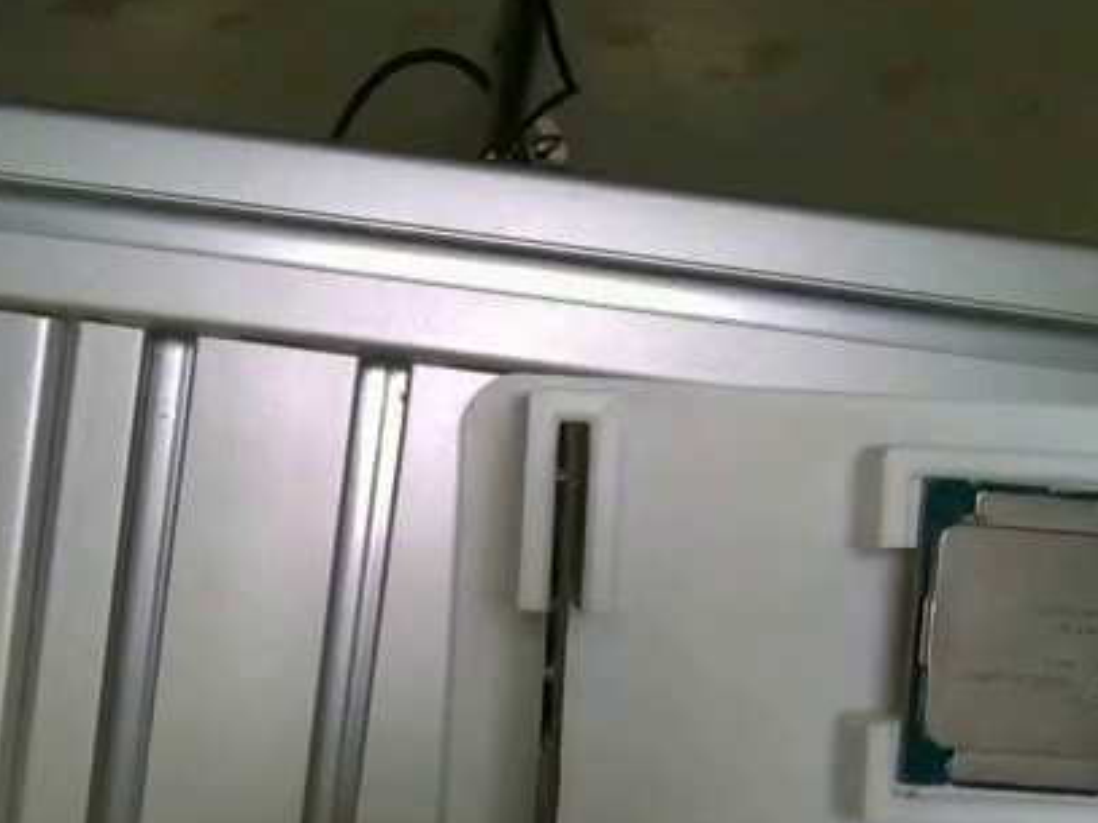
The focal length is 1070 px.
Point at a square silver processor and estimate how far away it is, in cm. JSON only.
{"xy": [1053, 627], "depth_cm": 17.5}
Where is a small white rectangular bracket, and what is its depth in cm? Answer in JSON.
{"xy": [554, 408], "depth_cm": 16.3}
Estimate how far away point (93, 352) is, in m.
0.192
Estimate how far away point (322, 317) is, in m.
0.192
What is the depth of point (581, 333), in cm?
19.3
